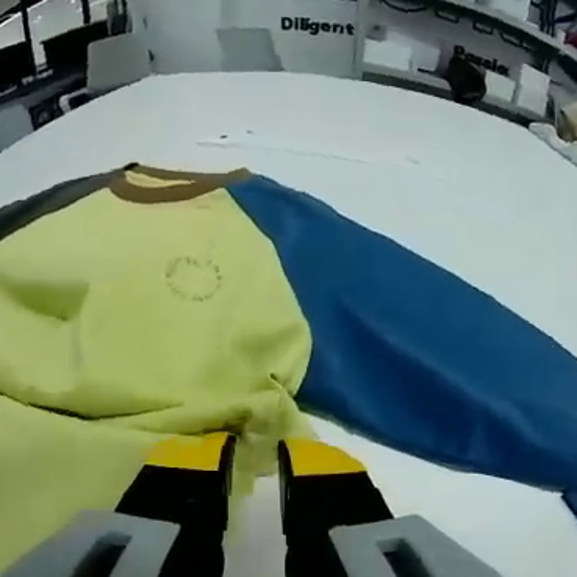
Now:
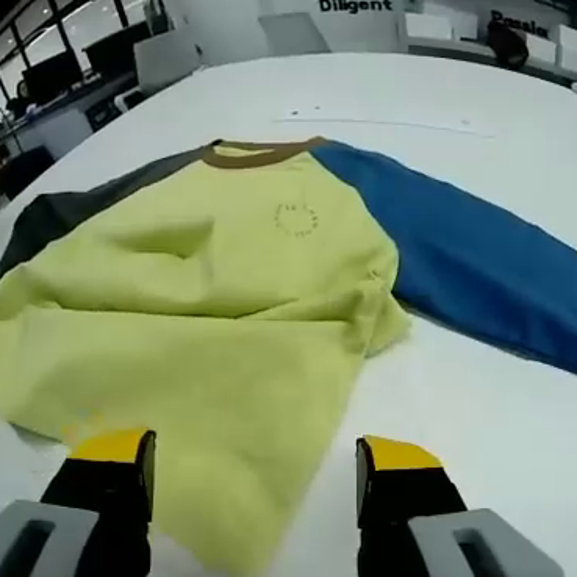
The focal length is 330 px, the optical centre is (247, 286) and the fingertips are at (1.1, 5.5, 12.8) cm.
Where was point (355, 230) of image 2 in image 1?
[263, 300]
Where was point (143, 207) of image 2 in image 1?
[37, 242]
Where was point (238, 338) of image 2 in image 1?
[108, 448]
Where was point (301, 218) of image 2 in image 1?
[202, 276]
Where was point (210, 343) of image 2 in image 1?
[78, 450]
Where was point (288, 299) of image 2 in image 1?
[166, 403]
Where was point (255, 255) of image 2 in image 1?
[137, 330]
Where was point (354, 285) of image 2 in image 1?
[244, 398]
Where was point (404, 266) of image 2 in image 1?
[317, 356]
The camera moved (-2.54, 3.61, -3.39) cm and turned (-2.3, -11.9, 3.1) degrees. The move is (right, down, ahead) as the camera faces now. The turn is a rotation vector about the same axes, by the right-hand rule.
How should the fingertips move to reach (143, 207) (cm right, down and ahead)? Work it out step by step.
Same point in image 1: (37, 242)
Lens distortion: significant, but it mostly cancels in the depth
Without the rotation = (37, 242) rotated by (2.3, 11.9, -3.1) degrees = (120, 242)
Parallax in y = 242 - 207 = 35 px
Pixels from centre = 242 - 286 = -44 px
Depth = (focal length * move down - pixels from centre * move ahead) / parallax = (330 * 3.61 - (-44) * (-3.39)) / 35 = (1191.3 - 149.16) / 35 = 1042.14 / 35 = 29.8 cm
Right of the camera ≈ -9.9 cm
Down from the camera ≈ -7.6 cm
Offset = (right, down, depth) - fingertips = (-9.9, -7.6, 29.8) - (1.1, 5.5, 12.8) = (-11.0, -13.1, 17.0) cm
If I closed now, would that point be between the fingertips? no
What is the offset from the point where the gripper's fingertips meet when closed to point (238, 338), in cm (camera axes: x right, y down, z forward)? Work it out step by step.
Same point in image 1: (108, 448)
Lens distortion: too large to triangulate
Depth by eye ≈ 16.2 cm
Right of the camera = (x - centre x) * depth / focal length = (238 - 247) * 16.2 / 330 = -0.4 cm
Down from the camera = (y - centre y) * depth / focal length = (338 - 286) * 16.2 / 330 = 2.6 cm
Offset = (right, down, depth) - fingertips = (-0.4, 2.6, 16.2) - (1.1, 5.5, 12.8) = (-1.5, -2.9, 3.4) cm
If I closed now, would that point be between the fingertips? no
